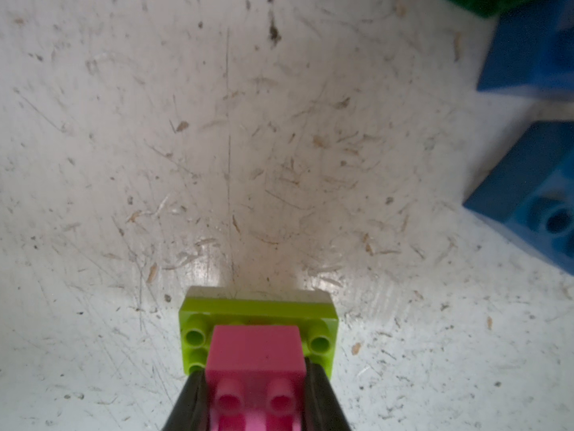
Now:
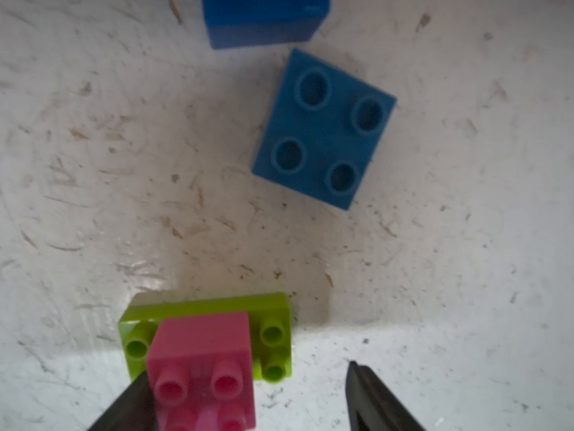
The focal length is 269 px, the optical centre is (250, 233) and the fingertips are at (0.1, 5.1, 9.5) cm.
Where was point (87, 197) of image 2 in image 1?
[303, 199]
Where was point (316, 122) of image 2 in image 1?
out of view
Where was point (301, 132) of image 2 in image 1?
out of view
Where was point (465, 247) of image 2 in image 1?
out of view
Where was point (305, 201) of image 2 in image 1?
[500, 248]
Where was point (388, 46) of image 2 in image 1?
out of view
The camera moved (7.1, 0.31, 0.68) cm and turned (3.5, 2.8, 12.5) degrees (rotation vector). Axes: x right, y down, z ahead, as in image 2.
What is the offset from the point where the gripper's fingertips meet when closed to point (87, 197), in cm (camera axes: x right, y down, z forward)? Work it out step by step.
Same point in image 1: (303, 199)
Lens distortion: small
Corrected for the turn = (303, 199) rotated by (-3.5, -2.8, -12.5) degrees = (283, 207)
Parallax in x = 283 - 87 = 196 px
Pixels from centre = 283 - 250 = 33 px
Depth = (focal length × move right - pixels from centre × move ahead) / parallax = (269 × 7.1 - 33 × 0.68) / 196 = (1909.9 - 22.44) / 196 = 1887.46 / 196 = 9.6 cm
Right of the camera = (x - centre x) × depth / focal length = (87 - 250) × 9.6 / 269 = -5.8 cm
Down from the camera = (y - centre y) × depth / focal length = (197 - 233) × 9.6 / 269 = -1.3 cm
Offset = (right, down, depth) - fingertips = (-5.8, -1.3, 9.6) - (0.1, 5.1, 9.5) = (-5.9, -6.4, 0.1) cm
Between the fingers? no
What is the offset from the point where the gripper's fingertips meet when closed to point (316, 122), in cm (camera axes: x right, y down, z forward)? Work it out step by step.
Same point in image 1: out of view, so can't triangulate
Estimated depth ≈ 7.7 cm
Right of the camera ≈ 1.9 cm
Down from the camera ≈ -3.0 cm
Offset = (right, down, depth) - fingertips = (1.9, -3.0, 7.7) - (0.1, 5.1, 9.5) = (1.8, -8.1, -1.8) cm
Between the fingers? no
